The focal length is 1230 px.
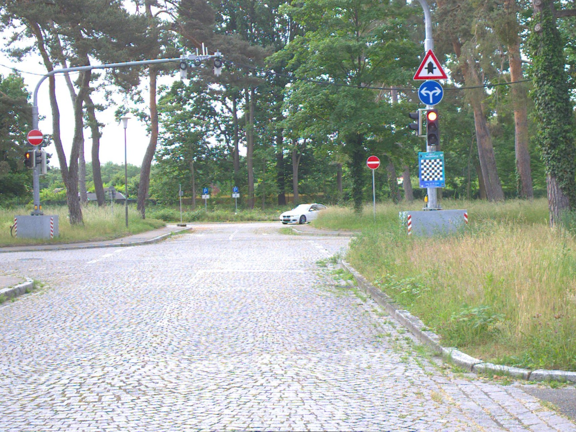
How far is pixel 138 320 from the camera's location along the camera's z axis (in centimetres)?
1557

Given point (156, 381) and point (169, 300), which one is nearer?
point (156, 381)

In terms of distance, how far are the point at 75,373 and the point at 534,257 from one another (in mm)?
6102

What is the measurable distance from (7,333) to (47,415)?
679 centimetres

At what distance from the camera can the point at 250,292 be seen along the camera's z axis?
65.3ft

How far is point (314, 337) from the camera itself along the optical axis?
13.7m

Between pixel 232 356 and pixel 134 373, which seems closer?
pixel 134 373

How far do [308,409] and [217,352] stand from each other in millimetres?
3493

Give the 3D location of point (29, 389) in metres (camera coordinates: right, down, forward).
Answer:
(-2.11, 1.41, 10.05)

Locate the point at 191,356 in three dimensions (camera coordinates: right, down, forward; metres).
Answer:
(-0.93, 1.35, 11.92)

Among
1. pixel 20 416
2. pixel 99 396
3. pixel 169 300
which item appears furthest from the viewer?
pixel 169 300

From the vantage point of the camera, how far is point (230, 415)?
8675 millimetres

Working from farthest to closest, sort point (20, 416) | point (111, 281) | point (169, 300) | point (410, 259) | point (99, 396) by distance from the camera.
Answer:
point (111, 281) → point (410, 259) → point (169, 300) → point (99, 396) → point (20, 416)

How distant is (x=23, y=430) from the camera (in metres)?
8.14

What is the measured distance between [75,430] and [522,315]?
237 inches

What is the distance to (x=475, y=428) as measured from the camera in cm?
831

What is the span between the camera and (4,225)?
179 feet

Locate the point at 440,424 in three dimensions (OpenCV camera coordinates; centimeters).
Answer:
(102, 140, 831)

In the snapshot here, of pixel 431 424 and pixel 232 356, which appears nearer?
pixel 431 424

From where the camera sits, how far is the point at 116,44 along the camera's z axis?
157 feet

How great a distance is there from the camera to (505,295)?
510 inches

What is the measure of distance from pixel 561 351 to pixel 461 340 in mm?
2117

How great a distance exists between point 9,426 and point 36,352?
435cm
